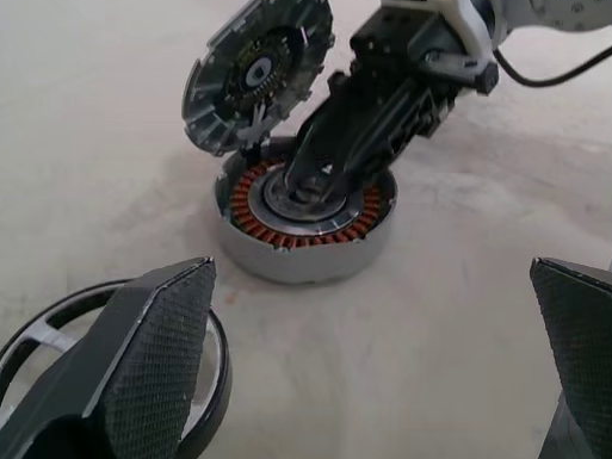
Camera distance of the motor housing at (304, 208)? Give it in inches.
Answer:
Close to 9.4 in.
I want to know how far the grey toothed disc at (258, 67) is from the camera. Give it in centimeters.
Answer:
Around 22.4 cm.
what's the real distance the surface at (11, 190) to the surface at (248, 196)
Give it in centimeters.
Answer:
Roughly 14.4 cm.
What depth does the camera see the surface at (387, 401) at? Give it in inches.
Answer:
Approximately 7.6 in.
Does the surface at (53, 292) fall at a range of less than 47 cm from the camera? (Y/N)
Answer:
Y
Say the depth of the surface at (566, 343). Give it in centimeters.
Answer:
It's 8.7 cm away.
